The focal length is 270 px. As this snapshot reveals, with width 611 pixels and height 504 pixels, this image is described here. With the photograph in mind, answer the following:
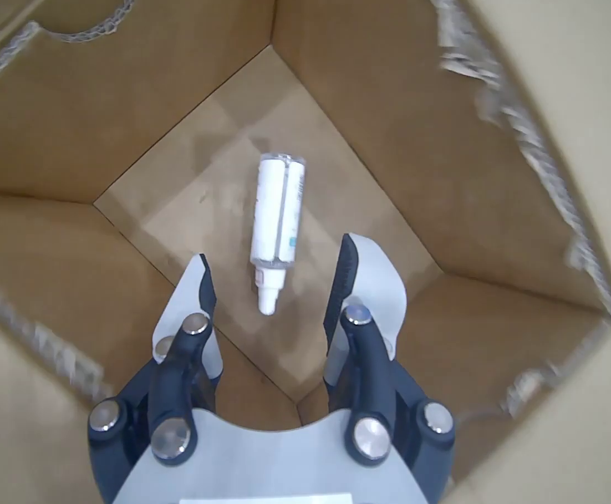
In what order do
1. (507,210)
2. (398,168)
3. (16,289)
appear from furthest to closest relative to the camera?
1. (398,168)
2. (507,210)
3. (16,289)

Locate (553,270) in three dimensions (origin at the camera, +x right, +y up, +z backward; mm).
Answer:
(156, -13, -173)

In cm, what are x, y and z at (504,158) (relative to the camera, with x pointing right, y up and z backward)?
(10.7, 4.9, -14.6)

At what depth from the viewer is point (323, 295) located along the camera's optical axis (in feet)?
0.938

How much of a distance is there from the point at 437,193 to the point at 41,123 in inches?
10.05

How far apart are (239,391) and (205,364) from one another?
0.517ft

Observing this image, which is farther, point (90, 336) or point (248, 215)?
point (248, 215)

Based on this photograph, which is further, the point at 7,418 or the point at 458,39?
the point at 458,39

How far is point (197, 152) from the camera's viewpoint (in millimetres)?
237

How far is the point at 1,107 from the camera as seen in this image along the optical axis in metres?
0.094

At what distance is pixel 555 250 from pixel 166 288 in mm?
280

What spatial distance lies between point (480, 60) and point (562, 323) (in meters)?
0.181

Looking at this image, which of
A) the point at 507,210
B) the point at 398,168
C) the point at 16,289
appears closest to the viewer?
the point at 16,289

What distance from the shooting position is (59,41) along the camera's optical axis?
9.3 centimetres

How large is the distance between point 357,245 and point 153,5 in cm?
15.1

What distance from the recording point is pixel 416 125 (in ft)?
0.581

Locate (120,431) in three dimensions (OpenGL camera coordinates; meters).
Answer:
(-0.047, -0.047, -0.065)

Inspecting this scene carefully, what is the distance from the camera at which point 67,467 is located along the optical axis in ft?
0.330

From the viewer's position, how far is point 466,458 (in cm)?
16.7

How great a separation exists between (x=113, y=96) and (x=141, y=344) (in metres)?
0.148

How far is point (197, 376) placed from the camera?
0.076 meters

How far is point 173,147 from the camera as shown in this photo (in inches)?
9.07

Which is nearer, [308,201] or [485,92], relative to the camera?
[485,92]
